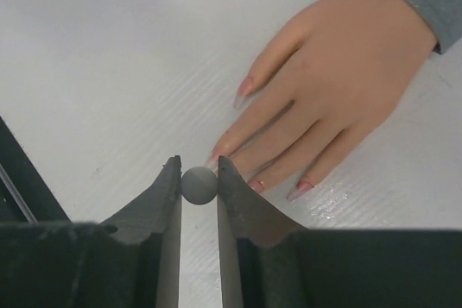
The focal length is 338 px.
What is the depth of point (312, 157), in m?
0.214
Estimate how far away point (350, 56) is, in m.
0.195
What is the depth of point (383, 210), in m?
0.217
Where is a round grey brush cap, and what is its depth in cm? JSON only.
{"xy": [199, 185], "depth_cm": 13.2}
